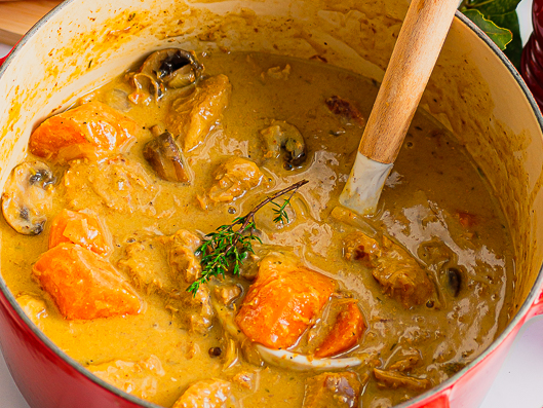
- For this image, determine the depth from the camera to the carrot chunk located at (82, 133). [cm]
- 63.0 centimeters.
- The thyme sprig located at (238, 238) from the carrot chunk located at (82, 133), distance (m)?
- 0.091 meters.
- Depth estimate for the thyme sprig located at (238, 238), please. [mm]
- 593 millimeters.
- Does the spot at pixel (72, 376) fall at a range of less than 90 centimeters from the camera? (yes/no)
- Yes.
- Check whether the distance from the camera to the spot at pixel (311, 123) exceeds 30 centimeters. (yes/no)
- Yes.
